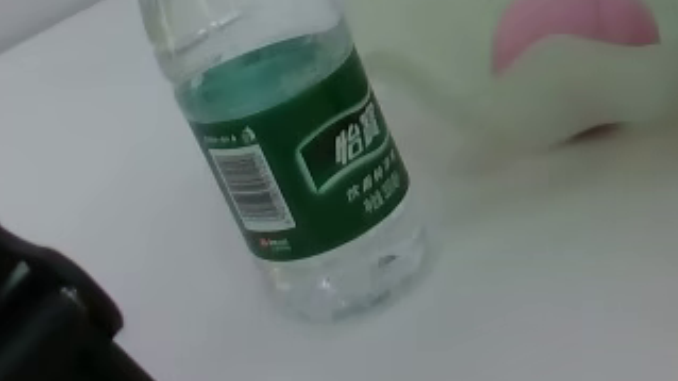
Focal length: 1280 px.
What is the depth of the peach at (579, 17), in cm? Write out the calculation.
Real size ≈ 5.7 cm
Edge pixels: (495, 34), (646, 4)
Apparent size = √((646 − 495)² + (34 − 4)²) = 154 px
Distance = focal length × real size ÷ apparent size = 1280 × 5.7 ÷ 154 = 47.4 cm
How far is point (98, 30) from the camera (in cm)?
84.1
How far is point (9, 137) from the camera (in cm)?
70.6
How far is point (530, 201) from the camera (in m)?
0.456
